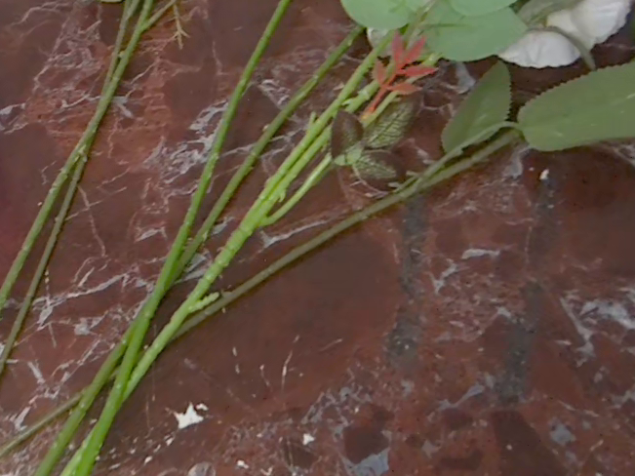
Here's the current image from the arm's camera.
Input: which one is more distant point (118, 407) or point (593, 112)
Output: Point (593, 112).
Input: which one is more distant point (70, 56) or point (373, 186)
Output: Point (70, 56).
Input: which one is more distant point (400, 0) or point (621, 26)
Output: Point (621, 26).
Input: What's the 3D distance point (621, 26) to point (593, 112) in m?
Output: Around 0.075 metres.
Input: Could you estimate how far point (612, 231) is from the camera in m?
Output: Around 0.350 metres.
